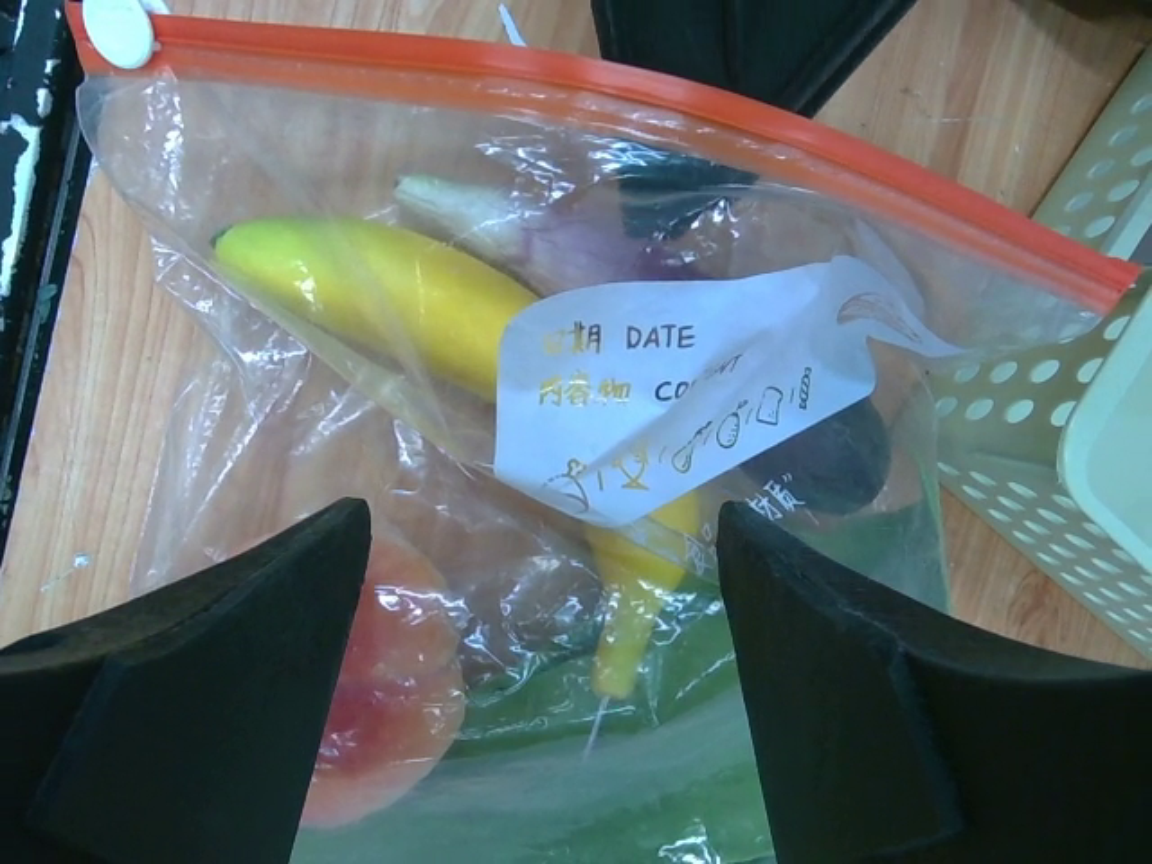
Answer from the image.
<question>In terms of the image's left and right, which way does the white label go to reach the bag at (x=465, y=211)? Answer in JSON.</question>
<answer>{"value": "left"}</answer>
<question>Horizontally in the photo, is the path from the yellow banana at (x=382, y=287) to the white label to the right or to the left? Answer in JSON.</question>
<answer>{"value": "right"}</answer>
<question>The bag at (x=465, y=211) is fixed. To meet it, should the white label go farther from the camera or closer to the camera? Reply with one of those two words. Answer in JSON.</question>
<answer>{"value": "farther"}</answer>
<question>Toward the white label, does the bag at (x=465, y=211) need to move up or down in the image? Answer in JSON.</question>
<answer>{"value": "down"}</answer>
